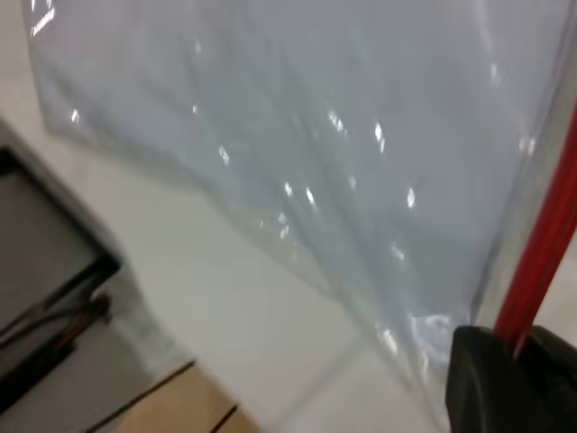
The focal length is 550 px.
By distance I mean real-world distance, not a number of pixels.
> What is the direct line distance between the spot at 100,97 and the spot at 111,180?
4.0 centimetres
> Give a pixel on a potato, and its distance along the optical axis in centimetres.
No potato in view
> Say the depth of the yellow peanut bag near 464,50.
Not visible
